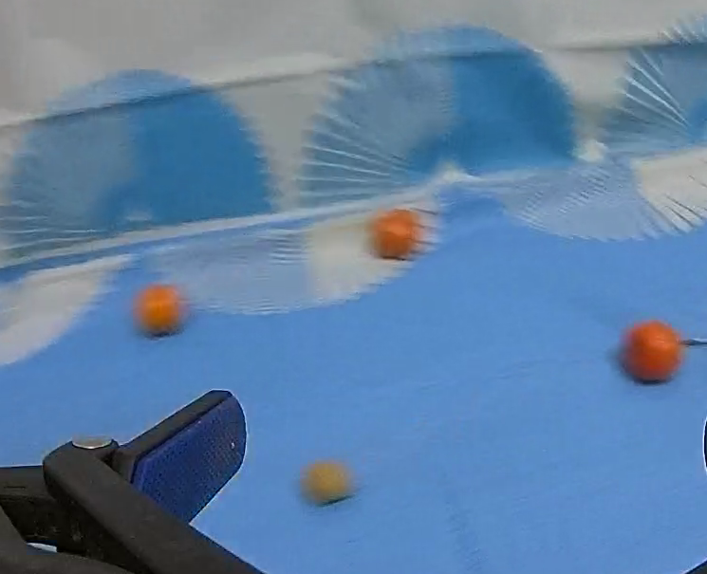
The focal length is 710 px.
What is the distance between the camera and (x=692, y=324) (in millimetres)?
449

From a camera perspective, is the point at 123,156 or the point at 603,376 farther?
the point at 123,156

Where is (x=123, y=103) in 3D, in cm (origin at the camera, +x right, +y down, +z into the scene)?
(-21.2, -16.0, 60.7)

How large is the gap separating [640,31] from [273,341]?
0.452 m

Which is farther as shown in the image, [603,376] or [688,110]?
[688,110]

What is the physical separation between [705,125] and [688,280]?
27.0cm

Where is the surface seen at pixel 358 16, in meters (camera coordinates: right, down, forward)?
(-0.001, -0.240, 0.605)

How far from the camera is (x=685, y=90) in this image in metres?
0.650

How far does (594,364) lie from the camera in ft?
1.452

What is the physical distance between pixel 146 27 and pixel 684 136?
542 millimetres

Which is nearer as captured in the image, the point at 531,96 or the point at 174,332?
the point at 174,332

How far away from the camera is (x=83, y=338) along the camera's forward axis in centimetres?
55.8

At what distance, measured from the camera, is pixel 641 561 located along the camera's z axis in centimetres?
31.5

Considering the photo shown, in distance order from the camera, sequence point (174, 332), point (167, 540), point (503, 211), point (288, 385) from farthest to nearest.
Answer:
point (503, 211)
point (174, 332)
point (288, 385)
point (167, 540)

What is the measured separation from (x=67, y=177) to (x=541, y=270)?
431 mm

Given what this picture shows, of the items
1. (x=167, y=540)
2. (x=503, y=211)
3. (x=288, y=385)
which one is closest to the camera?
(x=167, y=540)

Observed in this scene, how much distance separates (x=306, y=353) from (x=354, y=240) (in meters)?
0.141

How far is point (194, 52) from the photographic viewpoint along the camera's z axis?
602mm

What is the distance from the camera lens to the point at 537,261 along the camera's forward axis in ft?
1.801

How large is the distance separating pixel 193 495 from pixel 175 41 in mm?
560

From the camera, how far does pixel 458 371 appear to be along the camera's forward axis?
464 mm

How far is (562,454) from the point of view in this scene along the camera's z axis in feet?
1.270

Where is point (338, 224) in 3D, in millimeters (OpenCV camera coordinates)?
(-14, -56, 636)
